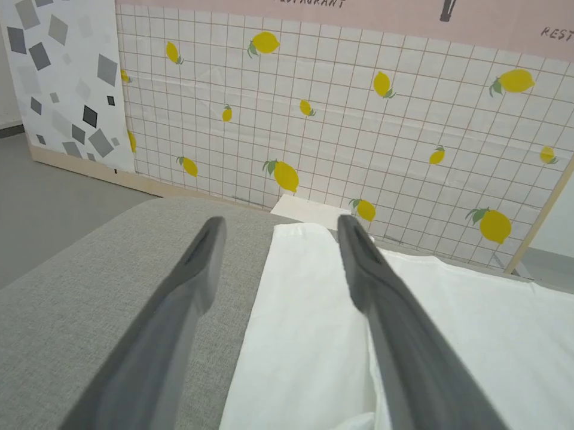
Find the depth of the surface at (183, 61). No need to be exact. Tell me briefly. Maybe 821mm.
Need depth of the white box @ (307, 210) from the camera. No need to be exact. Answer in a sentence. I'd estimate 876mm.
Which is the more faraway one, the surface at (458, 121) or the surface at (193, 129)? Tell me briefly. Looks like the surface at (193, 129).
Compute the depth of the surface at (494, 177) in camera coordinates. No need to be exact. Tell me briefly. About 759mm from the camera.
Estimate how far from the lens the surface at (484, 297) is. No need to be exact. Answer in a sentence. I'd estimate 301mm.
